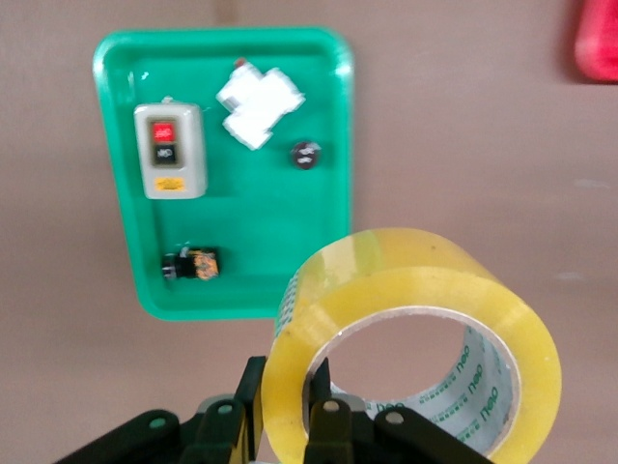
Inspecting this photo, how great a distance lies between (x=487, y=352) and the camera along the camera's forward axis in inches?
6.04

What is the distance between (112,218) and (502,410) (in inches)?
18.20

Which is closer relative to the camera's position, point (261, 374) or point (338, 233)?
point (261, 374)

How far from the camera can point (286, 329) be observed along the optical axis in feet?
0.418

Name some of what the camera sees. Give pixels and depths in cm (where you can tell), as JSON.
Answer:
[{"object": "tape", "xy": [415, 320]}, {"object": "green tray", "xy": [291, 243], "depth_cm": 47.5}]

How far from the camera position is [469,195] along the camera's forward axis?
46.4 centimetres

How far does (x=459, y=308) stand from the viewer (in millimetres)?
123

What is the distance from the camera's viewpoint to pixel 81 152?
0.434 meters

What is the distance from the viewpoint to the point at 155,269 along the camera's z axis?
0.468 metres

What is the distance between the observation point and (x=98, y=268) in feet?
1.585

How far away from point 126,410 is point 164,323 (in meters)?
0.171

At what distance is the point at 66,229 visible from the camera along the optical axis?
46.5 centimetres

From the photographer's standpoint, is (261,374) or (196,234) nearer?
(261,374)

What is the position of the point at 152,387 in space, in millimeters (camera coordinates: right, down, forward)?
(-236, 223, 548)

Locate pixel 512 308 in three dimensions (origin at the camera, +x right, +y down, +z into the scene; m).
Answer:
(0.065, 0.024, 0.122)

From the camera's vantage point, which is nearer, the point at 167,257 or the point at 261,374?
the point at 261,374

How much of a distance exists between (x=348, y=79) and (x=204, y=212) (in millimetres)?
227

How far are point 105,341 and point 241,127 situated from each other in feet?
1.187
